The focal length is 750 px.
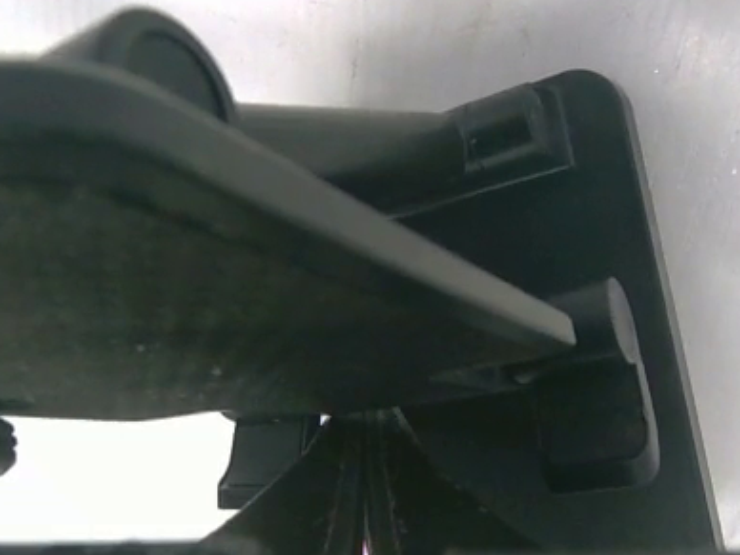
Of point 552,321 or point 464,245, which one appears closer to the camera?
point 552,321

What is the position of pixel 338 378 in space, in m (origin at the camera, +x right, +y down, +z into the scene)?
(-0.004, 0.012, 0.088)

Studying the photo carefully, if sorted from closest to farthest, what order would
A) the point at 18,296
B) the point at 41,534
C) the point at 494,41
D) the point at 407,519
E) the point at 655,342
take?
the point at 18,296, the point at 407,519, the point at 655,342, the point at 494,41, the point at 41,534

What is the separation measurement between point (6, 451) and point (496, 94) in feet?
0.31

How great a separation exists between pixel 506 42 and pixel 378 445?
8.0 cm

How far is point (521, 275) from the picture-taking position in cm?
13.3

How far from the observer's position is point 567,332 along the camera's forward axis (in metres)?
0.09

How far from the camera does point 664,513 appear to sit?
0.12m

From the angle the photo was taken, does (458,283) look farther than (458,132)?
No

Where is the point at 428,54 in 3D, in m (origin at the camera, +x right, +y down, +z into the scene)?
(0.011, -0.044, 0.149)

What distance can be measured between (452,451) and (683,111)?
7.3cm

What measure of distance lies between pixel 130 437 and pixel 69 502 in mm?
45

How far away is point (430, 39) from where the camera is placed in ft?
0.49

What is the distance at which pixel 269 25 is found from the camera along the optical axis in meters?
0.16

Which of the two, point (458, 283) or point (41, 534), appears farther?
point (41, 534)

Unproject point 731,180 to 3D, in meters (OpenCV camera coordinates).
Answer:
(0.064, -0.017, 0.132)

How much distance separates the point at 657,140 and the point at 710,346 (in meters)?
0.04

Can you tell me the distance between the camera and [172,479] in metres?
0.22

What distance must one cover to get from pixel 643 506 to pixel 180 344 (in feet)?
0.28

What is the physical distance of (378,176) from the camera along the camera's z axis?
0.12 m

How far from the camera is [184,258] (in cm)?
5.1

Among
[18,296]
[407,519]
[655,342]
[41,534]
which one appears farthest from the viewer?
[41,534]

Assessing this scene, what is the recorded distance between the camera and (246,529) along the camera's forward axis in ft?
0.27
